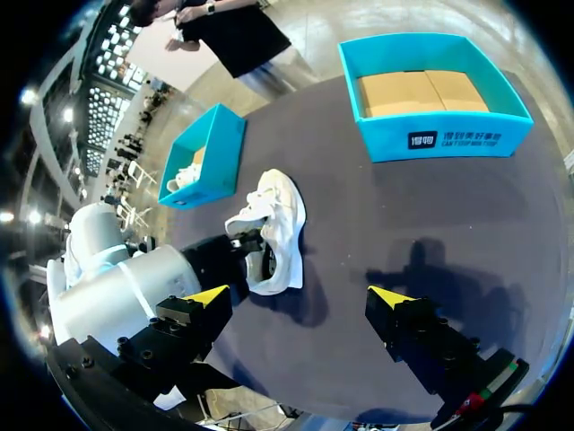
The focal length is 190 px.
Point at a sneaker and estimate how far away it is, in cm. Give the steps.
Location: (273, 210)
Edges: (254, 191), (293, 286)
Apparent size = sqrt((293 - 254)^2 + (286 - 191)^2) = 103 px
Real size: about 21.7 cm
Distance = focal length * real size / apparent size = 190 * 21.7 / 103 = 40.0 cm
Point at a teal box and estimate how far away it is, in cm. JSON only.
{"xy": [441, 134], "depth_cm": 22.8}
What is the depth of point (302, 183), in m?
0.449
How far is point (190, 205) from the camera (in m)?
0.659
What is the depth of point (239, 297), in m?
0.254
